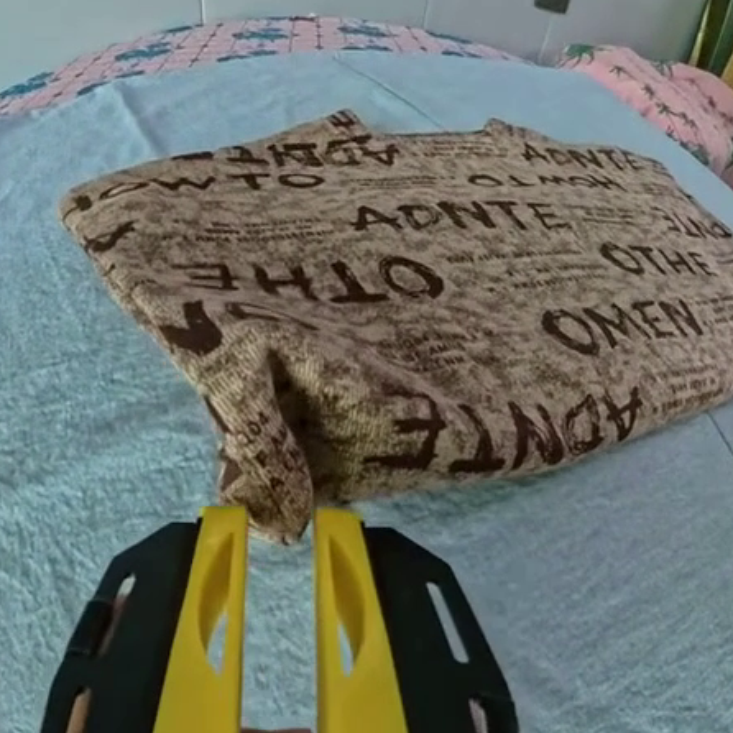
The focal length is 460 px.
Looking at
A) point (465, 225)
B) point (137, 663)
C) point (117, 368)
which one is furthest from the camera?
point (465, 225)

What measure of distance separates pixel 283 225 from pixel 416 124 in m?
0.35

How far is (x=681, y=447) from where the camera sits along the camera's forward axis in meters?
0.34

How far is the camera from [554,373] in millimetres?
297

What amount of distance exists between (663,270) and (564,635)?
37.3cm

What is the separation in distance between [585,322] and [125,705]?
0.36m

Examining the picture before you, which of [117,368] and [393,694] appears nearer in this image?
[393,694]

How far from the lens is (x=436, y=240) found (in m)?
0.37

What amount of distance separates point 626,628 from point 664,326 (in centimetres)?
25.0

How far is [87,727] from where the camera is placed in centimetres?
4.7

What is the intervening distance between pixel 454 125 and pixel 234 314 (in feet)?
1.68

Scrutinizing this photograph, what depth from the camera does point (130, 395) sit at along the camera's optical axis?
0.28m

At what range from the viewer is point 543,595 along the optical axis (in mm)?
248

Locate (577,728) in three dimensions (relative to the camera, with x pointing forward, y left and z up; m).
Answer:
(0.201, -0.134, -0.191)

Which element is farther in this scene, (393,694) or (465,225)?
(465,225)

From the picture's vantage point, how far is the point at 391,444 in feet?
0.74

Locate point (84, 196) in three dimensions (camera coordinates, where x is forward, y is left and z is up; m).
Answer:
(0.324, 0.208, 0.149)

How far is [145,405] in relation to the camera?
274 mm

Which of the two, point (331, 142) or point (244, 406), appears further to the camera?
point (331, 142)

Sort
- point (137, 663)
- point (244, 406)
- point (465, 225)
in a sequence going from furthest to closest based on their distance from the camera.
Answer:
point (465, 225), point (244, 406), point (137, 663)

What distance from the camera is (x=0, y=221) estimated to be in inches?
15.01

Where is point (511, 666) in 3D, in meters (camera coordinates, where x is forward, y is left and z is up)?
(0.218, -0.089, -0.157)

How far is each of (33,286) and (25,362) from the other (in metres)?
0.08
